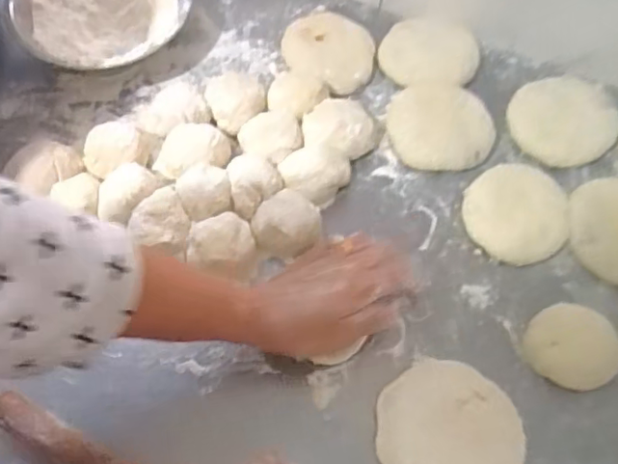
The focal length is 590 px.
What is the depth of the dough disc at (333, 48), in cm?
58.2
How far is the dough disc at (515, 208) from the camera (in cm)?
50.7
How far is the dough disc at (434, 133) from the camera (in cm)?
53.7
